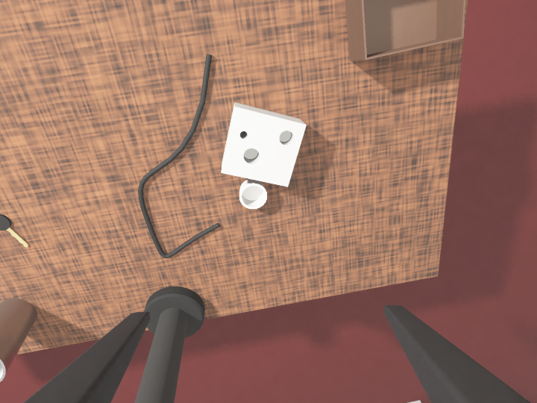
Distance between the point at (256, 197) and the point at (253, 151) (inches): 2.9
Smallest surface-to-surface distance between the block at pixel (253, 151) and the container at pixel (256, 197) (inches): 0.4
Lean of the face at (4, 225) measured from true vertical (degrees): 89
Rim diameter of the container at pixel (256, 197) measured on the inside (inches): 1.2
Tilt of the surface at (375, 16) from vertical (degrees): 90
